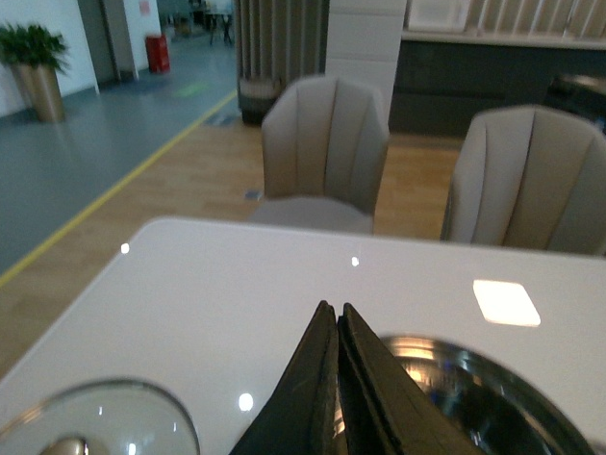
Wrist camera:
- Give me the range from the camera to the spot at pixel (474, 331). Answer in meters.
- Estimated at 0.573 meters.
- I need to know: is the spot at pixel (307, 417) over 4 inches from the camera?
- no
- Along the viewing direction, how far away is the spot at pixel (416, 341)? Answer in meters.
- It's roughly 0.360 meters from the lens.
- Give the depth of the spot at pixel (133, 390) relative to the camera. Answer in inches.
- It's about 18.5 inches away.
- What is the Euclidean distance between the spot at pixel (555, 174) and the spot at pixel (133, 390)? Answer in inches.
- My estimate is 44.4 inches.
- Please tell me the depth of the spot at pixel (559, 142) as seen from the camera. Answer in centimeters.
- Depth: 103.1 centimeters.
